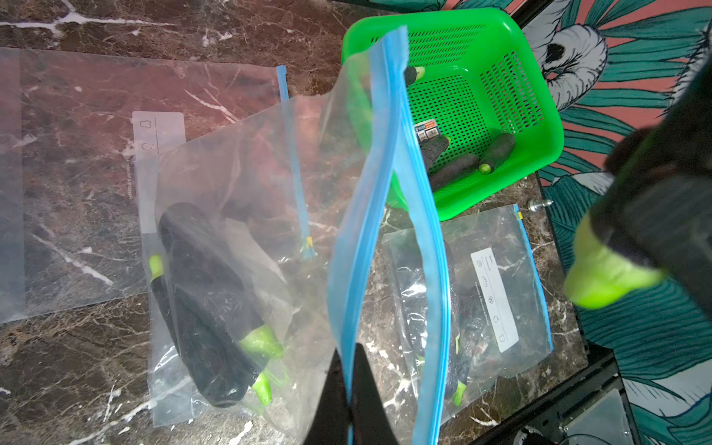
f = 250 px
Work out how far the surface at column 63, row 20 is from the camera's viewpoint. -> The camera is 11.4 in from the surface at column 63, row 20.
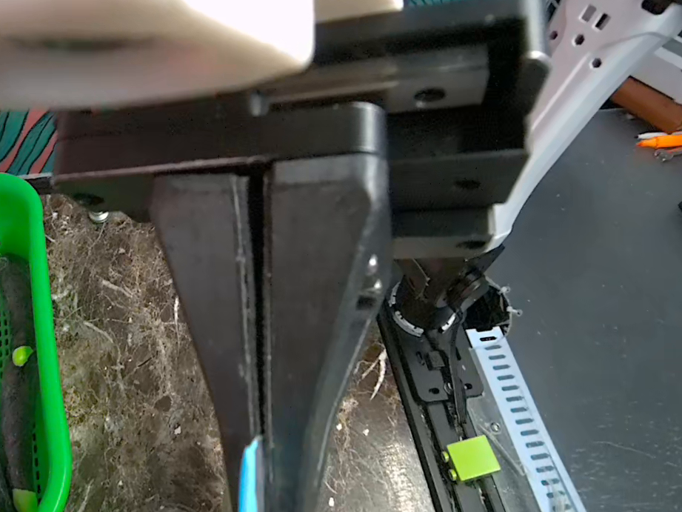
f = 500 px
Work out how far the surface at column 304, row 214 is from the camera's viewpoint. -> The camera is 3.4 in from the surface at column 304, row 214.
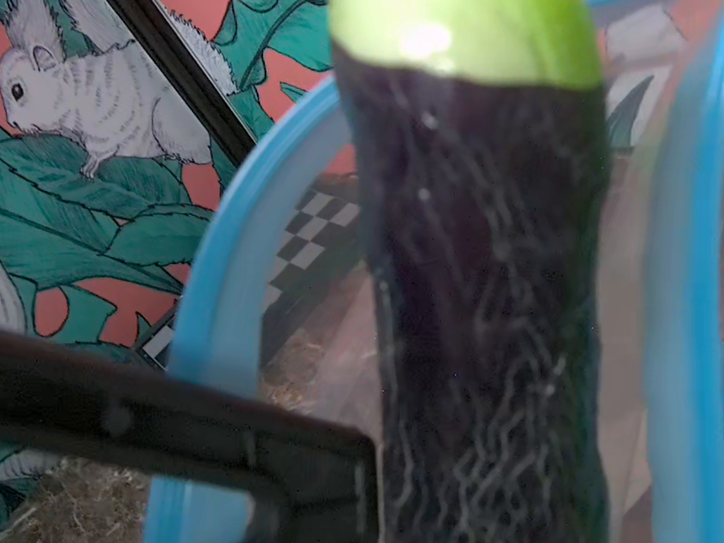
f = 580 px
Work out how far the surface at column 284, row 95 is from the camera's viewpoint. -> The camera is 28.3 in from the surface at column 284, row 95.
